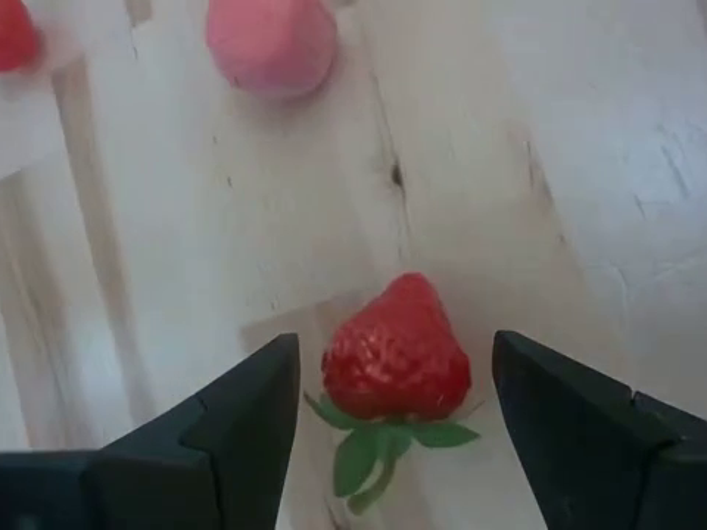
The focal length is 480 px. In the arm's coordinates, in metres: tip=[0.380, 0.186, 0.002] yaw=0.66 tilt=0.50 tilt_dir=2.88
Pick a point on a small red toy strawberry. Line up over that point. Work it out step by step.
Small red toy strawberry: at (395, 362)
Going straight down, the gripper lands at: (397, 349)
Error right in the image ≈ 0.003 m
Error up in the image ≈ 0.000 m
Image right, in the arm's axes = (cos(yaw), sin(yaw)) = (cos(0.66), sin(0.66)) = (0.790, 0.613)
Image up, in the arm's axes = (-sin(yaw), cos(yaw)) = (-0.613, 0.790)
Move = error right · image right + error up · image up = 0.003 · (0.790, 0.613) + 0.000 · (-0.613, 0.790) = (0.002, 0.002) m
New position = tip + move = (0.380, 0.186) + (0.002, 0.002) = (0.382, 0.188) m
Distance to move = √(0.002² + 0.002²) = 0.003 m
Lined up before moving (within 0.02 m)? 0.003 < 0.02, so yes
